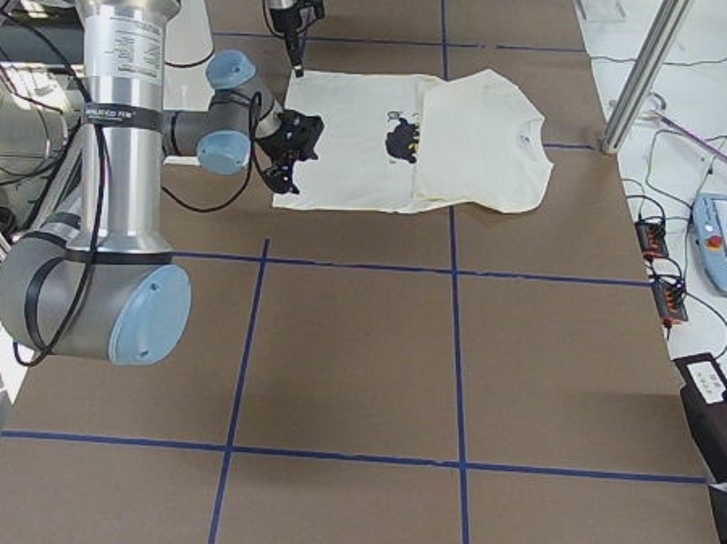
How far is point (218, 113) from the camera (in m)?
0.945
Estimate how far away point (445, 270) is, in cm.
124.1
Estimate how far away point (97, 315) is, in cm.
63.8
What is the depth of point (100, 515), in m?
0.957
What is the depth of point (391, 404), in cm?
106.8
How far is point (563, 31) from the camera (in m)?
1.744
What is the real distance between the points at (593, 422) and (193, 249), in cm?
85.0
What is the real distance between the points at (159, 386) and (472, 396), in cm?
57.0
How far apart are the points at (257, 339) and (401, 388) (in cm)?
28.9
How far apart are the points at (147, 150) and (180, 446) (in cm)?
56.7
